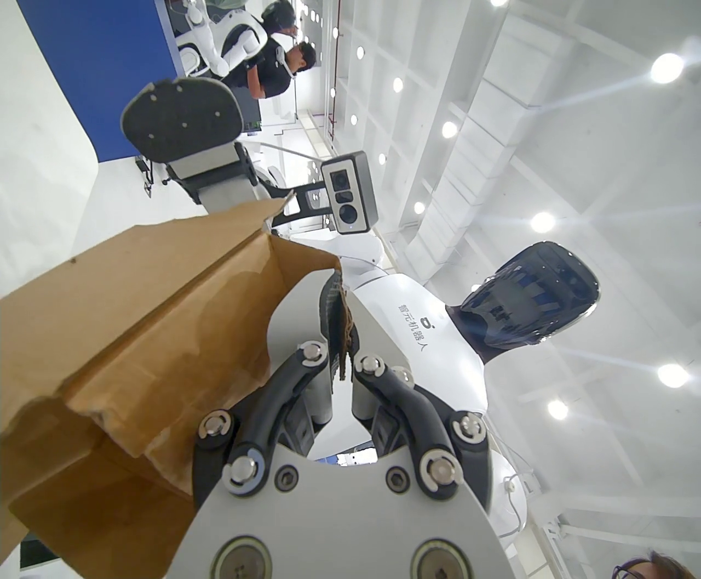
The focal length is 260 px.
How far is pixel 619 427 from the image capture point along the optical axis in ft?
11.209

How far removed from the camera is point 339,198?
0.764 feet

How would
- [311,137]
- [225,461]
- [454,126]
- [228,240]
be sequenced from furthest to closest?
[311,137], [454,126], [228,240], [225,461]

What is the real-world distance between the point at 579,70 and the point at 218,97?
5237 millimetres

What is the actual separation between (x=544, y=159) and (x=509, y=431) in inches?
190.30

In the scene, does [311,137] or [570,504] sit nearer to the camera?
[570,504]

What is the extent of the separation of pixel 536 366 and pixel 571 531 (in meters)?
2.812

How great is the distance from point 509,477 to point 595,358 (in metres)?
4.828

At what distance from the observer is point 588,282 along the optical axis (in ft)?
1.329

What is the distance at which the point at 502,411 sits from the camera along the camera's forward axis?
5.008 meters

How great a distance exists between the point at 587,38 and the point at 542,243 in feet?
15.508

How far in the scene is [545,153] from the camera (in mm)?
3737

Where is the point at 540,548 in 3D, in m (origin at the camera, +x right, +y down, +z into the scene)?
(3.455, 4.355, 4.026)

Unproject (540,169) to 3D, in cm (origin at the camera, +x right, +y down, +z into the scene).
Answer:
(306.8, -195.2, 386.4)

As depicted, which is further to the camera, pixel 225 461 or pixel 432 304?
pixel 432 304

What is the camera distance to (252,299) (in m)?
0.101

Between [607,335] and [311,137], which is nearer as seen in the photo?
[607,335]

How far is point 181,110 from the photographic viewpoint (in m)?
0.125

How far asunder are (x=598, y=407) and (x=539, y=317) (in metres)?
5.030

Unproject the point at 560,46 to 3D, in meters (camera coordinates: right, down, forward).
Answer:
(2.747, -3.131, 2.889)

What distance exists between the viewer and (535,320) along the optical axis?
1.465 ft

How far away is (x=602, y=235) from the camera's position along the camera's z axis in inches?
131.33

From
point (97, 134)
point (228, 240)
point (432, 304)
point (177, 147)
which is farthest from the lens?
point (97, 134)
